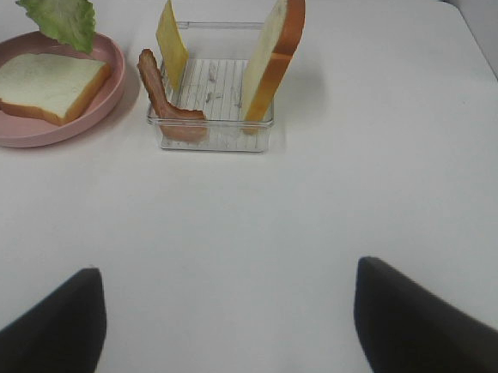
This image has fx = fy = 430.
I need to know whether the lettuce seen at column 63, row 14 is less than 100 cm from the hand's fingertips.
Yes

